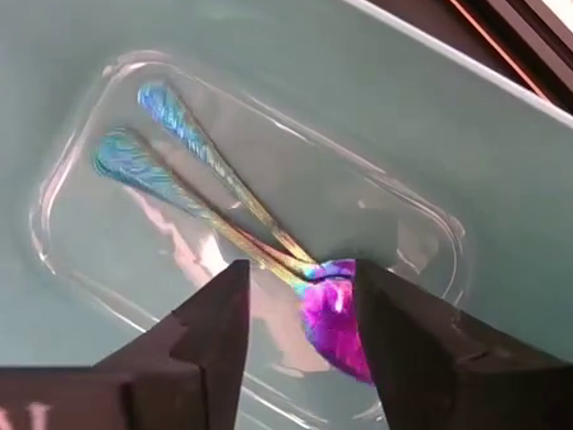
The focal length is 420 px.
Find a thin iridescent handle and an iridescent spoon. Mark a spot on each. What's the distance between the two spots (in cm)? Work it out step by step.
Thin iridescent handle: at (162, 103), depth ≈ 23.3 cm
Iridescent spoon: at (128, 161), depth ≈ 23.7 cm
Offset in the image plane ≈ 3.8 cm
Depth offset = 23.7 - 23.3 = 0.4 cm
Distance = sqrt(offset in the image plane^2 + depth offset^2) = sqrt(3.8^2 + 0.4^2) = 3.8 cm
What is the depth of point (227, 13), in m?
0.153
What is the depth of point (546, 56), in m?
0.211
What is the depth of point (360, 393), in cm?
23.3
